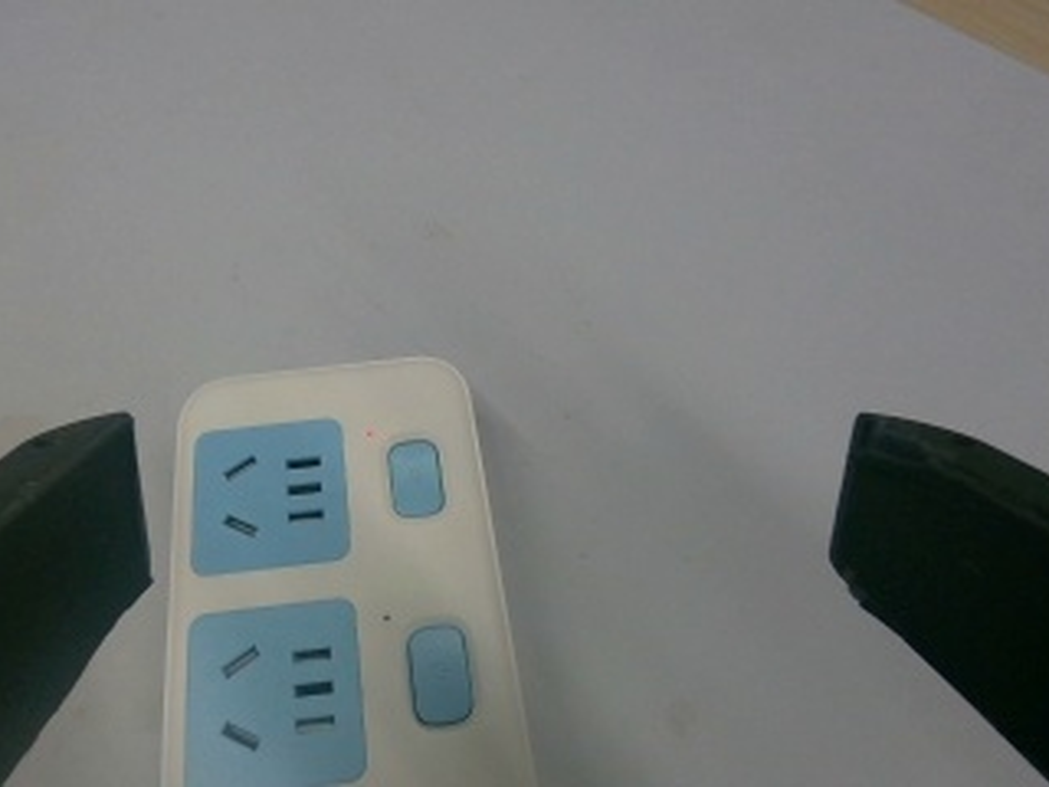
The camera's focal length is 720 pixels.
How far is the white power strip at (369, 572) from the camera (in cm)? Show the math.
True size ≈ 6.9 cm
Endpoints: (172, 572), (499, 572)
Size in the image = 499 − 172 = 327 px
Depth = focal length × true size / size in the image = 720 × 6.9 / 327 = 15.2 cm
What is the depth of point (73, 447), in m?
0.078
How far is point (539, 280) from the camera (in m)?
0.219
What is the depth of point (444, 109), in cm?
25.5
